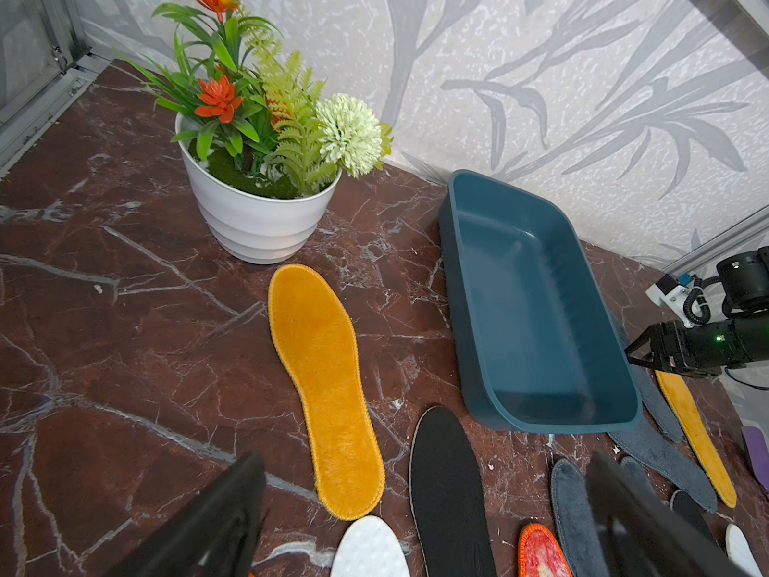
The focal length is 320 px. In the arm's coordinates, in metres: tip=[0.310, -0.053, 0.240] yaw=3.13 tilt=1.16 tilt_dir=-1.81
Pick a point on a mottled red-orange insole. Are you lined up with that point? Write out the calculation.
Mottled red-orange insole: pixel (541, 559)
Where the gripper would land if lowered vertically: (299, 517)
Offset right in the image ≈ 0.239 m
Offset up in the image ≈ -0.028 m
Image right, in the arm's axes = (cos(yaw), sin(yaw)) = (cos(3.13), sin(3.13)) = (-1.000, 0.012)
Image up, in the arm's axes = (-sin(yaw), cos(yaw)) = (-0.012, -1.000)
Move = offset right × image right + offset up × image up = 0.239 × (-1.000, 0.012) + (-0.028) × (-0.012, -1.000) = (-0.239, 0.031) m
Target = tip + move = (0.310, -0.053) + (-0.239, 0.031) = (0.071, -0.022) m
Distance to move = √((-0.239)² + 0.031²) = 0.241 m
Lined up (within 0.02 m)? 0.241 ≥ 0.02, so no
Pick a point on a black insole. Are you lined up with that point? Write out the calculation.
Black insole: pixel (445, 479)
Where the gripper would land if lowered vertically: (299, 517)
Offset right in the image ≈ 0.131 m
Offset up in the image ≈ 0.032 m
Image right, in the arm's axes = (cos(yaw), sin(yaw)) = (cos(3.13), sin(3.13)) = (-1.000, 0.012)
Image up, in the arm's axes = (-sin(yaw), cos(yaw)) = (-0.012, -1.000)
Move = offset right × image right + offset up × image up = 0.131 × (-1.000, 0.012) + 0.032 × (-0.012, -1.000) = (-0.131, -0.030) m
Target = tip + move = (0.310, -0.053) + (-0.131, -0.030) = (0.179, -0.083) m
Distance to move = √((-0.131)² + (-0.030)²) = 0.134 m
Lined up (within 0.02 m)? 0.134 ≥ 0.02, so no
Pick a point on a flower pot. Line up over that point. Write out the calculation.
Flower pot: pixel (259, 227)
Where the gripper would land if lowered vertically: (299, 517)
Offset right in the image ≈ -0.089 m
Offset up in the image ≈ 0.189 m
Image right, in the arm's axes = (cos(yaw), sin(yaw)) = (cos(3.13), sin(3.13)) = (-1.000, 0.012)
Image up, in the arm's axes = (-sin(yaw), cos(yaw)) = (-0.012, -1.000)
Move = offset right × image right + offset up × image up = -0.089 × (-1.000, 0.012) + 0.189 × (-0.012, -1.000) = (0.087, -0.190) m
Target = tip + move = (0.310, -0.053) + (0.087, -0.190) = (0.397, -0.243) m
Distance to move = √(0.087² + (-0.190)²) = 0.209 m
Lined up already (within 0.02 m)? 0.209 ≥ 0.02, so no
